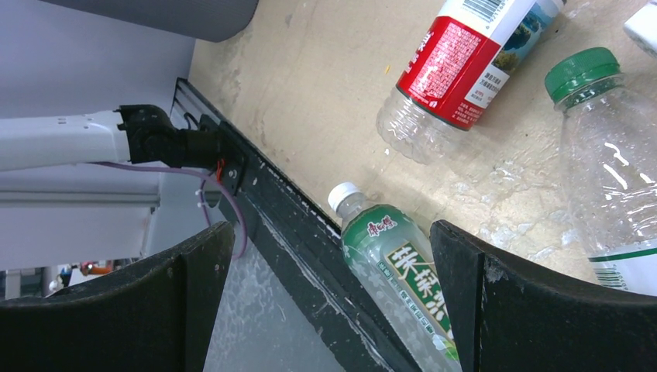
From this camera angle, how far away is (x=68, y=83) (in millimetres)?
639

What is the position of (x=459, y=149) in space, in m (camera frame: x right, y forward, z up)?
(0.098, 0.262, 0.032)

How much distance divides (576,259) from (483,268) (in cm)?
15.3

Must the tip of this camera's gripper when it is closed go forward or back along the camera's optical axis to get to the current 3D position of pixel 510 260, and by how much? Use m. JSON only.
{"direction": "back", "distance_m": 0.053}

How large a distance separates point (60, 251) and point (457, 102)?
3.743 ft

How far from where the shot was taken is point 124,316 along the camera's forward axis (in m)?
0.073

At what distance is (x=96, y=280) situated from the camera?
84mm

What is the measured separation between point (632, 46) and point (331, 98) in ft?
0.844

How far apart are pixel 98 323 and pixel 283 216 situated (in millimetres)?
372

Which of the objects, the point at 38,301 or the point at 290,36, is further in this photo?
the point at 290,36

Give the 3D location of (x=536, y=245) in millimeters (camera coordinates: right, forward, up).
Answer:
(134, 221, -36)

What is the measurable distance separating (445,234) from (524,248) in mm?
131

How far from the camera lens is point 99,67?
25.84 inches

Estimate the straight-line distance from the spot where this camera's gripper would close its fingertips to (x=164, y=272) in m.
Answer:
0.075

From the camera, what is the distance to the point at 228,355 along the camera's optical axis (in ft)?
1.748

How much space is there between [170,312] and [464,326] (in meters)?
0.093

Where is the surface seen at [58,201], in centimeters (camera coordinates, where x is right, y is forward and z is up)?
(-58.9, 70.3, -2.3)

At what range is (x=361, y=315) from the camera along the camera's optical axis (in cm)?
33.0

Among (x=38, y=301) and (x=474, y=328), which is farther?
(x=474, y=328)

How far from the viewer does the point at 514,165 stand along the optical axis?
0.232 meters

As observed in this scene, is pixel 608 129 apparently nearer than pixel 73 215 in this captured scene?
Yes

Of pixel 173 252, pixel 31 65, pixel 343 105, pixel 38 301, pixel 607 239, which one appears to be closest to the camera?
pixel 38 301

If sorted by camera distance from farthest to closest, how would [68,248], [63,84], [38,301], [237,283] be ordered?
[68,248], [63,84], [237,283], [38,301]

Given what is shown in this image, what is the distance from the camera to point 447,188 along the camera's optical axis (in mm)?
270

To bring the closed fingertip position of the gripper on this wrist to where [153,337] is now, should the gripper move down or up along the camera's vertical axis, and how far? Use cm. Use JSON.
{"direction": "down", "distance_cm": 2.2}

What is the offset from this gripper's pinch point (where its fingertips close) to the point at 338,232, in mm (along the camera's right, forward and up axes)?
(5, 216, -29)

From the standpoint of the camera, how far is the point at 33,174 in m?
0.677
